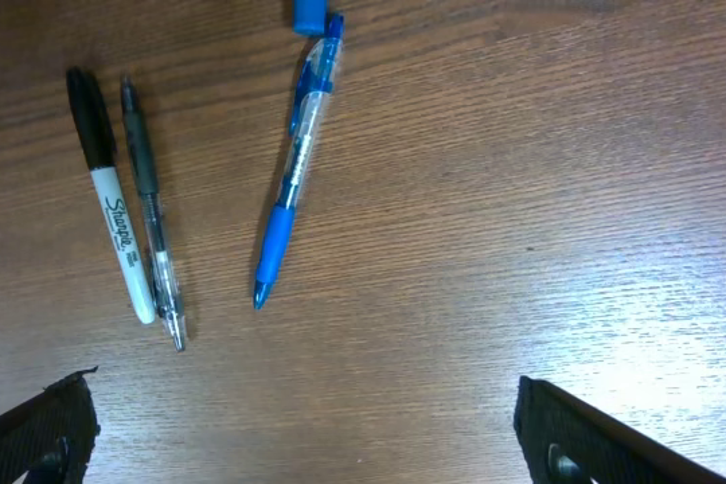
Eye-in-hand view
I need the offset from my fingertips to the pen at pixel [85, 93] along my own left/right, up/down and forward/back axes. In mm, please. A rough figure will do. left 112 millimetres, up 48 millimetres, forward 153 millimetres
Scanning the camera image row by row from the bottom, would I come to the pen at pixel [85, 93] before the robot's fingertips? no
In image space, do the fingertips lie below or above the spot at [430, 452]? above
